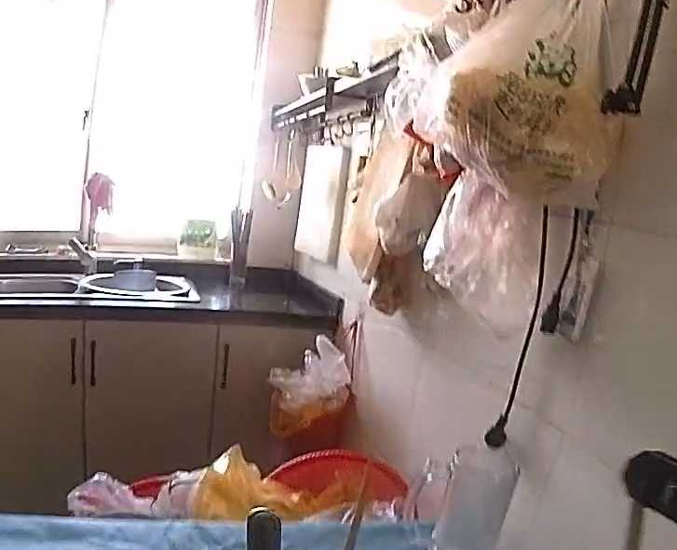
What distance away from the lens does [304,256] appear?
2.018m

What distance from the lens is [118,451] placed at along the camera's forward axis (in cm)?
149.3

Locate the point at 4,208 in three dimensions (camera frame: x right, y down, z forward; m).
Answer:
(-1.214, -0.311, 1.879)

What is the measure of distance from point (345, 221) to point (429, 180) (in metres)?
0.571

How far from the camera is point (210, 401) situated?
1.558 m

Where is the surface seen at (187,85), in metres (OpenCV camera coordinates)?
(-0.531, -0.736, 2.029)

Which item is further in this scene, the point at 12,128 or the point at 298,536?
the point at 12,128

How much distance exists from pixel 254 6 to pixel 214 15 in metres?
0.156

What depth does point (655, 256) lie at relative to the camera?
2.099 ft

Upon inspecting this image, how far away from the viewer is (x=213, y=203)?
6.955 ft

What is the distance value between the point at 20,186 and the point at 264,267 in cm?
96.6

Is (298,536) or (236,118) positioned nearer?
(298,536)

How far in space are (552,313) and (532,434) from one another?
7.36 inches

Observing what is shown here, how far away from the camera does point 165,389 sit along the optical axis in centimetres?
151.1

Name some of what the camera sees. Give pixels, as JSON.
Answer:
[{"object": "glass jug", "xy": [469, 524]}]

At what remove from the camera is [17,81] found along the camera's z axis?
5.993 feet

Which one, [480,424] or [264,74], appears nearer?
[480,424]

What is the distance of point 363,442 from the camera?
137.6cm
